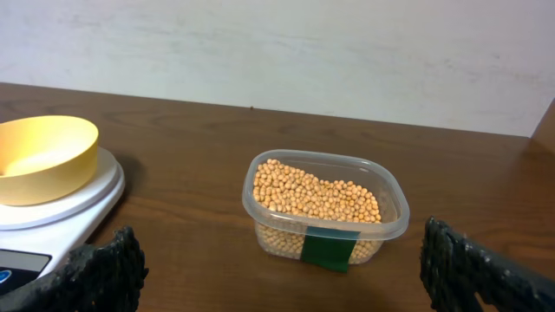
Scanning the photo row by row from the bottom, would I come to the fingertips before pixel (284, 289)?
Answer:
nope
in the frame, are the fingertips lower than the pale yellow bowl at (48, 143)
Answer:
yep
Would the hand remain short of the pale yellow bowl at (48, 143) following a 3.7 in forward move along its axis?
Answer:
yep
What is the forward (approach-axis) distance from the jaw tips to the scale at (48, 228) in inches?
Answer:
5.5 in
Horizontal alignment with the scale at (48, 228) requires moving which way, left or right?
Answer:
left
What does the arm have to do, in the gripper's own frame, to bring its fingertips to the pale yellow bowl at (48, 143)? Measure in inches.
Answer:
10.4 in to the left, 2.0 in down, 8.9 in forward
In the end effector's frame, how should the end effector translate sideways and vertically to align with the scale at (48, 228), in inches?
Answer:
8.5 in to the left, 4.1 in down
